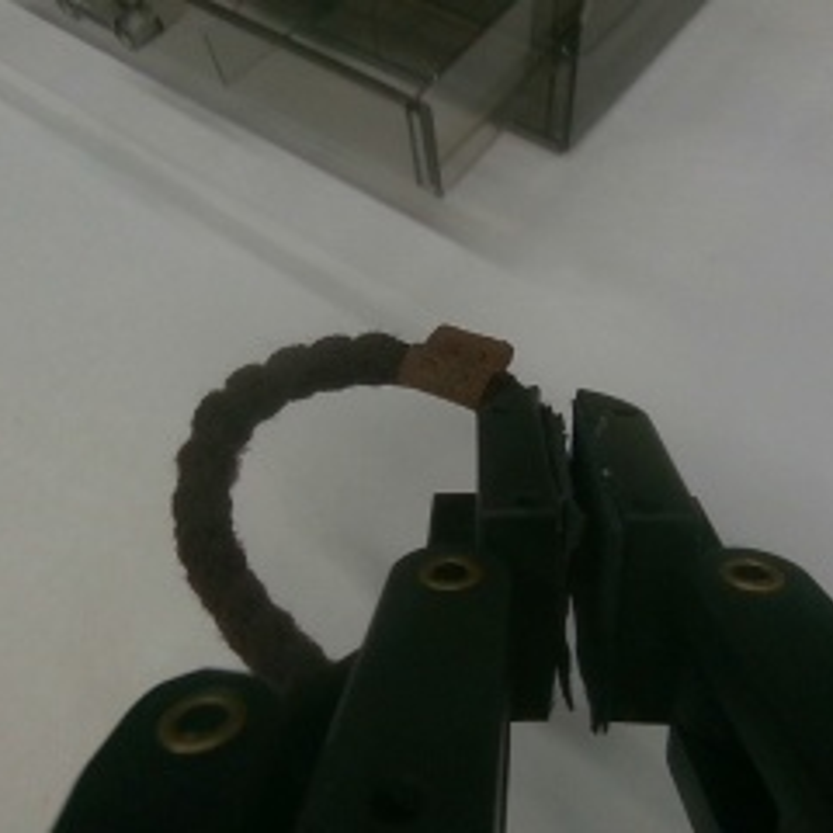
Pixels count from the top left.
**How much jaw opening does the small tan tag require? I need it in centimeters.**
1.2cm.

